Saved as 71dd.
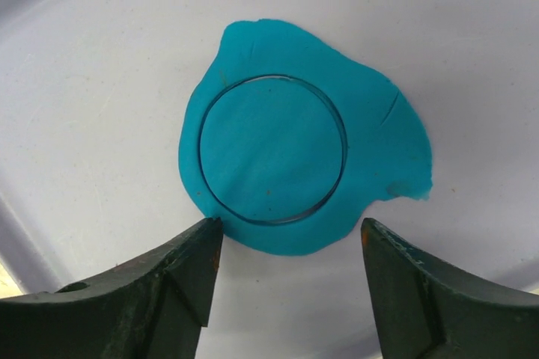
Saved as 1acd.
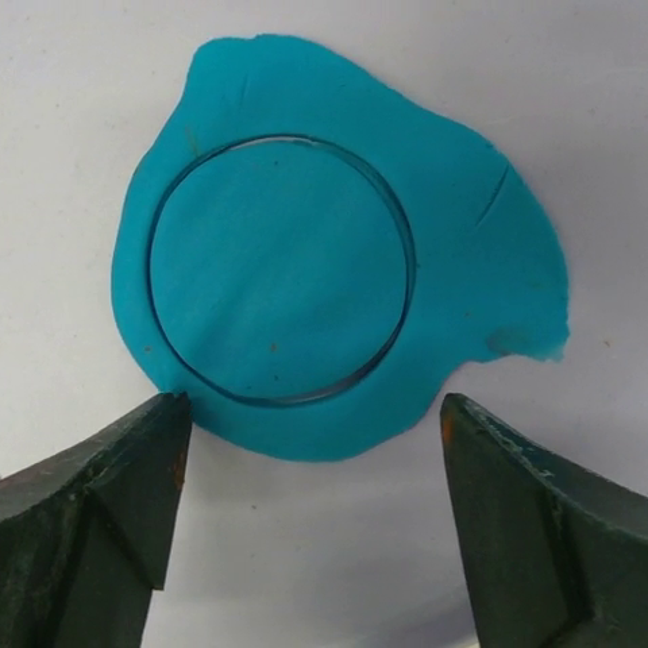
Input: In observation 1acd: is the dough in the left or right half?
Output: right
